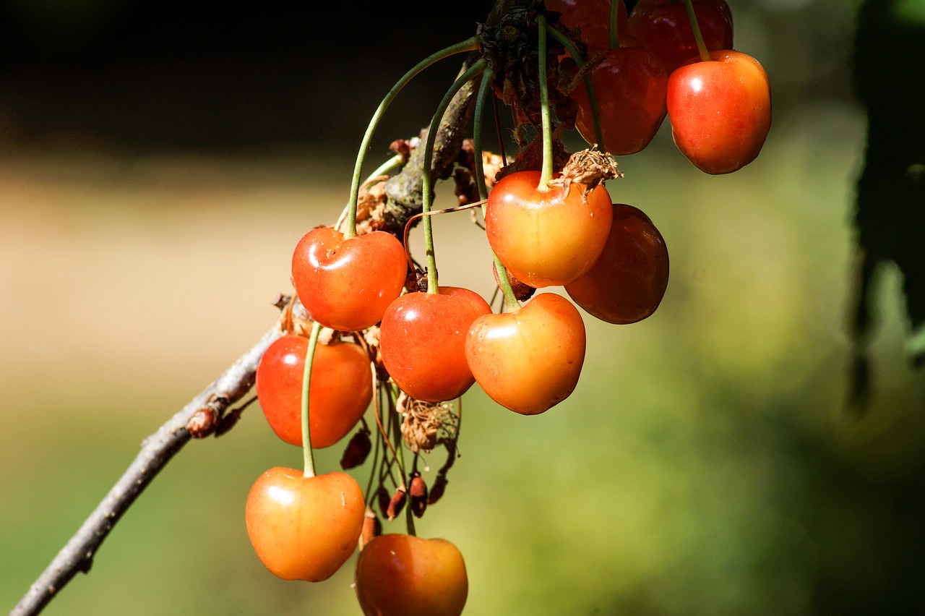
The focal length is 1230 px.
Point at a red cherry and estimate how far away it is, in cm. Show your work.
Location: (545, 228)
Endpoints: (485, 217), (606, 238)
Apparent span = √((606 − 485)² + (238 − 217)²) = 123 px
Actual span ≈ 1.9 cm
Depth = focal length × actual span ÷ apparent span = 1230 × 1.9 ÷ 123 = 19.0 cm
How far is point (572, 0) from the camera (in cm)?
22.2
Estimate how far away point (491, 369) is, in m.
0.19
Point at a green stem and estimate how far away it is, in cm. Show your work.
Location: (481, 181)
Endpoints: (485, 70), (509, 309)
Apparent span = √((509 − 485)² + (309 − 70)²) = 240 px
Actual span ≈ 4.0 cm
Depth = focal length × actual span ÷ apparent span = 1230 × 4.0 ÷ 240 = 20.5 cm
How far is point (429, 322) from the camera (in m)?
0.20
